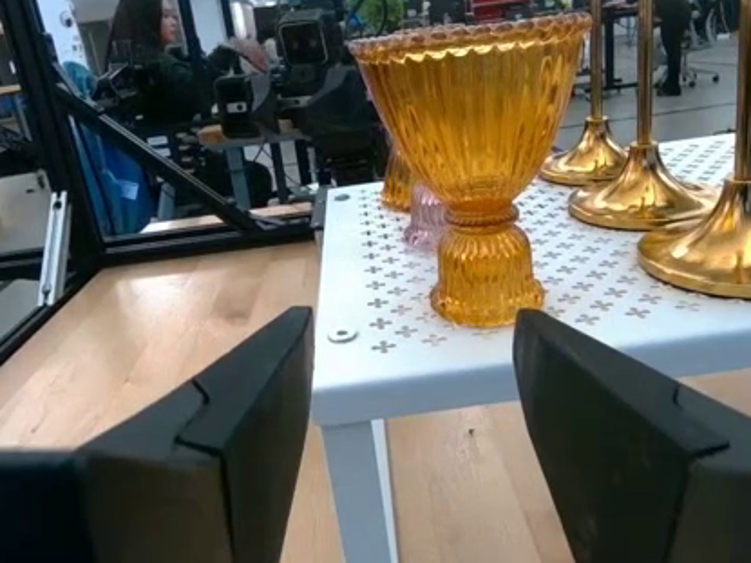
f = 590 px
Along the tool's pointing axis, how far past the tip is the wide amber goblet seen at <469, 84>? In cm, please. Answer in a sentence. For the fingertips to be even with the wide amber goblet seen at <469, 84>, the arm must advance 6.6cm.
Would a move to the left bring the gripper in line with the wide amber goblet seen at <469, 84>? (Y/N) N
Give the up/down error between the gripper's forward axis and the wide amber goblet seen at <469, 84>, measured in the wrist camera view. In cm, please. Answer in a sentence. The TCP, moving up or down in the tool frame to center on the wide amber goblet seen at <469, 84>, needs to go 3.8cm up.
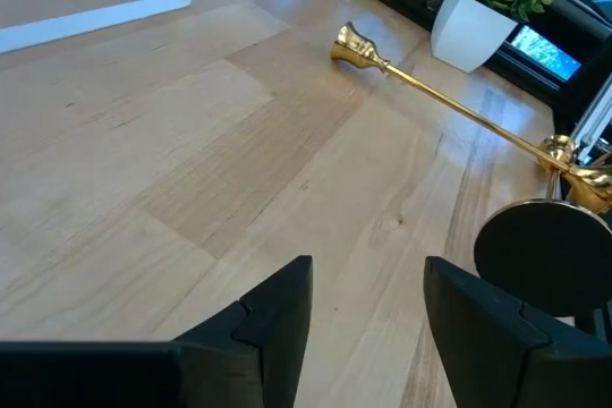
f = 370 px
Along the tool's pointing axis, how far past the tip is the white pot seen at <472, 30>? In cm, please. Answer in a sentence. For the fingertips to be even with the white pot seen at <472, 30>, the arm must advance 32.9cm.
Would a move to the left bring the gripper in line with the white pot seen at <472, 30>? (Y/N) N
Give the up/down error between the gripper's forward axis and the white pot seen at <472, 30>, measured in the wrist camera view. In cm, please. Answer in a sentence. The TCP, moving up or down in the tool frame to center on the white pot seen at <472, 30>, needs to go 10.1cm up.
